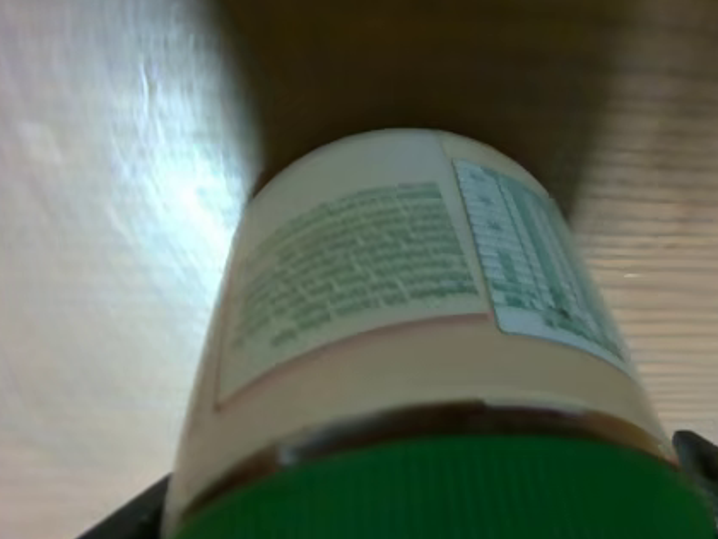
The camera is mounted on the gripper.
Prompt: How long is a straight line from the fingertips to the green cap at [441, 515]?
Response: About 0.046 m.

